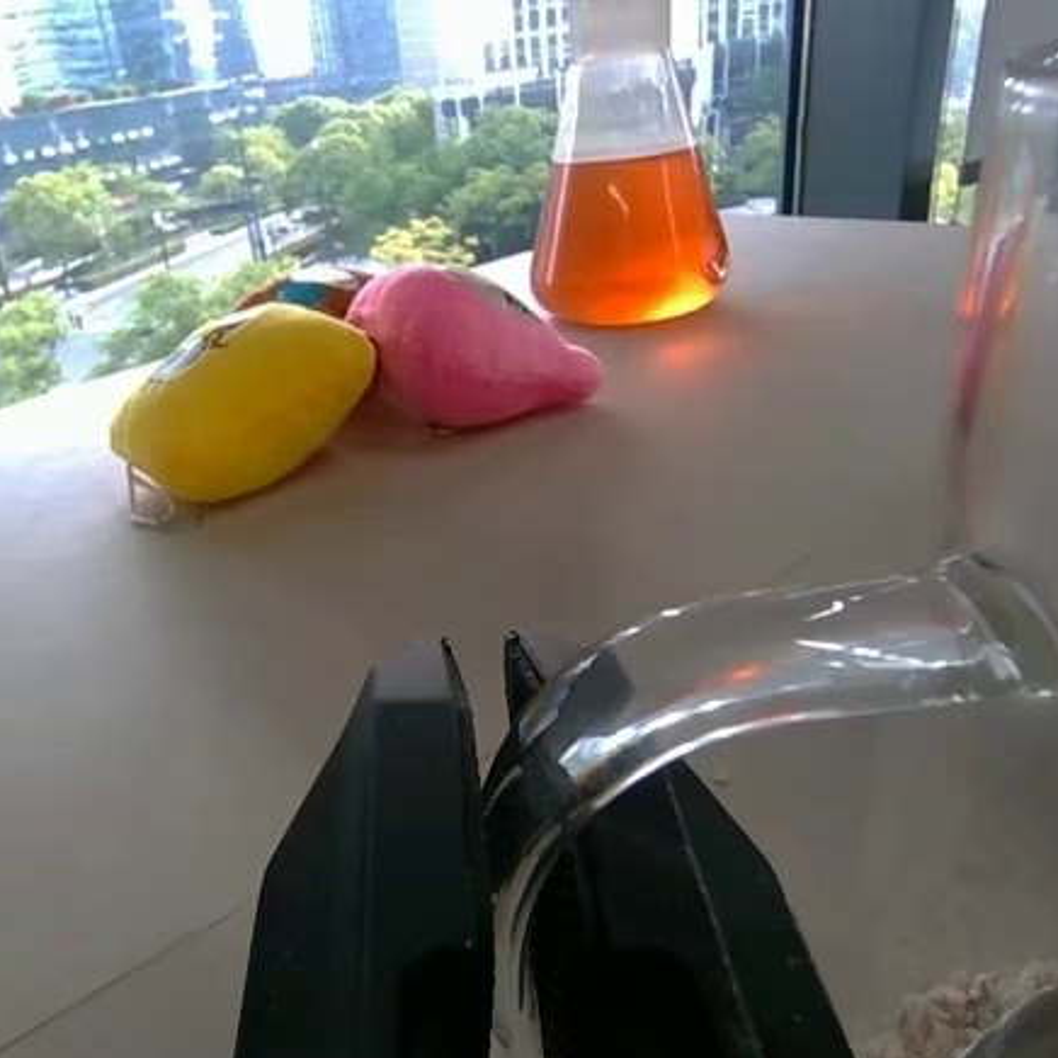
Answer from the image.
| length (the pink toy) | 8.4 centimetres |
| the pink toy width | 5.7 centimetres |
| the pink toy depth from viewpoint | 36.0 centimetres |
